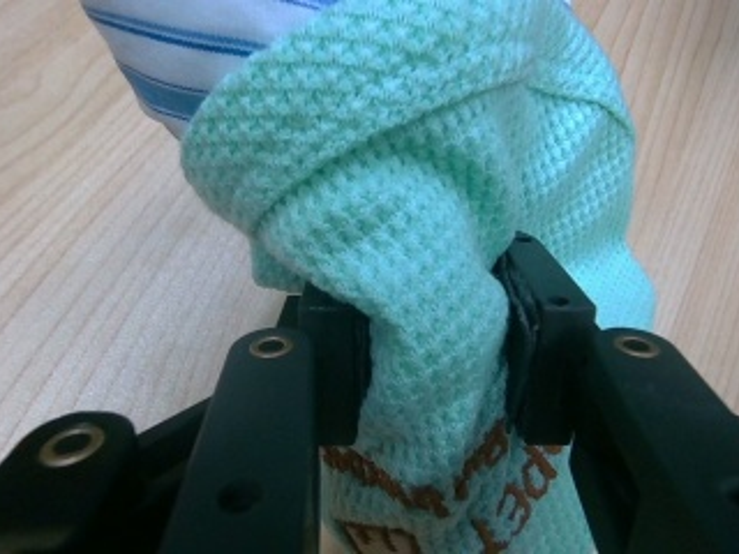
* **the surface at (77, 33) camera range:** 15.8 cm
* **more remote of the surface at (631, 109) and the surface at (569, 356):** the surface at (631, 109)
* **the surface at (647, 252) range from camera:** 14.8 cm
* **depth to the surface at (449, 63):** 7.1 cm
